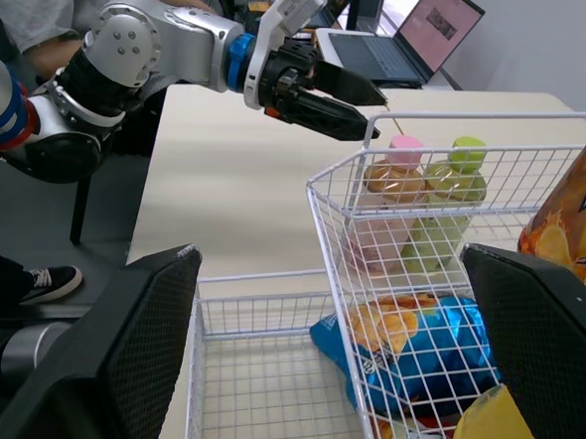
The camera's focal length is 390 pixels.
Give an estimate of the distance between the surface at (402, 77) and the surface at (178, 315). [mm] Format: JSON
=> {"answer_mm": 1154}
Could you work out the distance between the surface at (313, 113) and the surface at (172, 153) (mm)? Format: JSON
=> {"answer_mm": 305}
depth from camera for the surface at (309, 384)
[mm] Format: JSON
=> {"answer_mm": 336}
